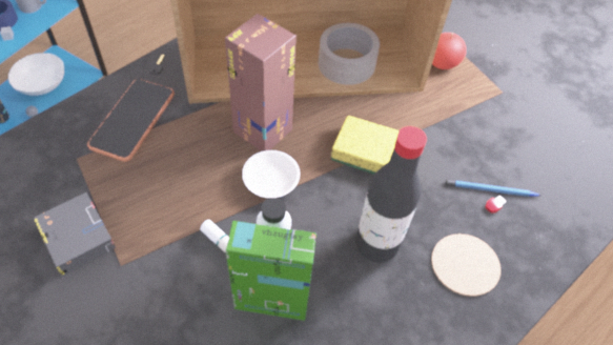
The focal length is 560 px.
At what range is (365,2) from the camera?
0.969 metres

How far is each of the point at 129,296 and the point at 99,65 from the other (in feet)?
4.863

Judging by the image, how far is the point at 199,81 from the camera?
0.923 m

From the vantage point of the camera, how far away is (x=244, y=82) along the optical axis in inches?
29.79

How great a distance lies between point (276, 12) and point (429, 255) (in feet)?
1.594

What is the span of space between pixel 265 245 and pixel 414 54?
511mm

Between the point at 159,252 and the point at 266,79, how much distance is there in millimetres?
276

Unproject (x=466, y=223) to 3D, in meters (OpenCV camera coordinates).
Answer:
(0.223, 0.072, 0.802)

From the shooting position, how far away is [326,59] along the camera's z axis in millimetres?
911

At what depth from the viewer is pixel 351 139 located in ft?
2.755

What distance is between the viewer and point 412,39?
0.958 m

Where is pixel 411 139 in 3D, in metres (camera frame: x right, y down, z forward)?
(0.108, -0.034, 0.586)

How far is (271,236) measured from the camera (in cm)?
58.7

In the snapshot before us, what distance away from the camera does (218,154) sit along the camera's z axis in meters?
0.848

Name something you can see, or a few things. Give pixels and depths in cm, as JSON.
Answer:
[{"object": "bottle", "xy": [391, 199], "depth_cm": 64.0}, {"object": "box", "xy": [261, 81], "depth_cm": 72.8}, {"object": "bowl", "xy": [270, 174], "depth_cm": 82.7}]
